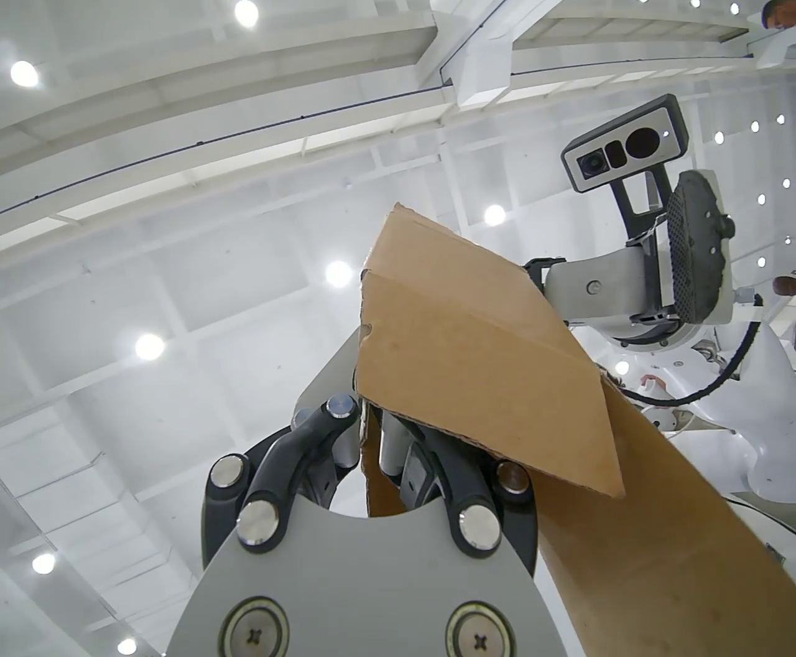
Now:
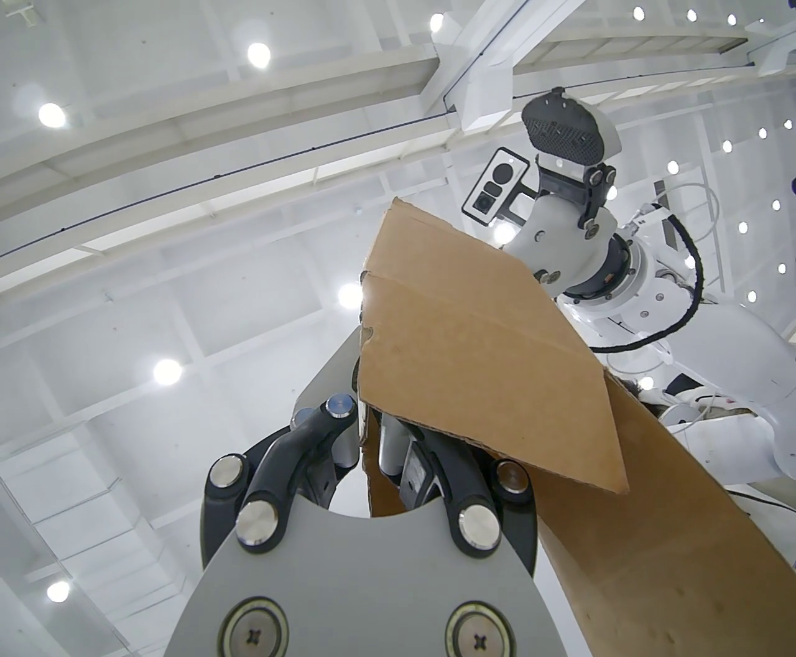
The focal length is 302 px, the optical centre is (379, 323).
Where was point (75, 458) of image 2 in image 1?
[57, 433]
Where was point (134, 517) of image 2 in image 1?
[118, 490]
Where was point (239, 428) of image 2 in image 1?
[225, 404]
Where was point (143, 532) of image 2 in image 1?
[128, 505]
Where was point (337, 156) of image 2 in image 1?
[327, 127]
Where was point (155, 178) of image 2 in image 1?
[133, 144]
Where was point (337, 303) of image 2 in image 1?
[325, 281]
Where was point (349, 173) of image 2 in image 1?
[339, 145]
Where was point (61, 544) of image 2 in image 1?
[46, 517]
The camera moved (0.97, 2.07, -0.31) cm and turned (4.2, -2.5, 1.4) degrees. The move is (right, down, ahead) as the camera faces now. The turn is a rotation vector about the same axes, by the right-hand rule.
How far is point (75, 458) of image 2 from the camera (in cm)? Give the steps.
Same point in image 1: (57, 433)
Lens distortion: too large to triangulate
Estimated depth ~ 326.2 cm
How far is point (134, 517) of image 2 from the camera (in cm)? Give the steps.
Same point in image 1: (118, 490)
Lens distortion: small
With the camera's turn undone = (118, 490) rotated by (-4.2, 2.5, -1.4) degrees = (134, 520)
Shift in y = 520 - 517 = 3 px, too small to triangulate
Estimated depth ~ 344.9 cm
